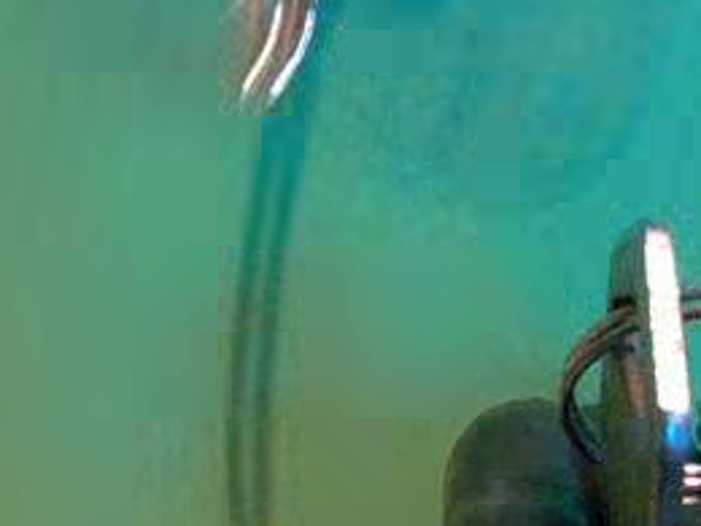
### Camera-to-spot at (403, 60) range (mm)?
123 millimeters

### Tell me the distance from the camera to the spot at (403, 244). I need it in mm.
129 millimeters

### Let me know the depth of the spot at (354, 4). I need it in mm.
122 millimeters

